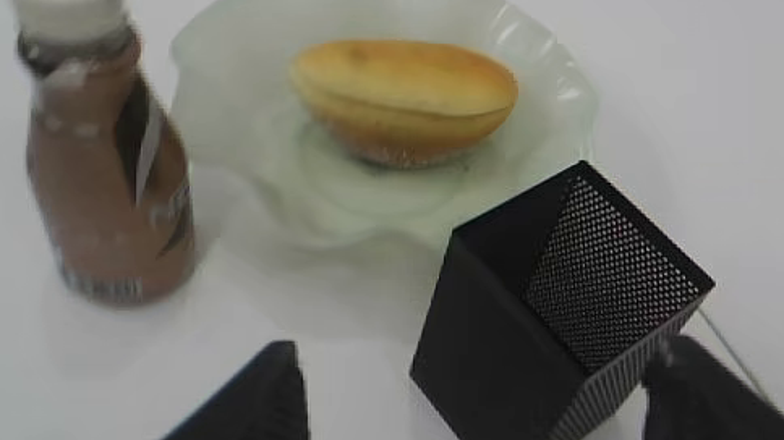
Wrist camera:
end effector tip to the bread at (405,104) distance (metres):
0.29
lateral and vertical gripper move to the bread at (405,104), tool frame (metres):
left 0.03 / down 0.05
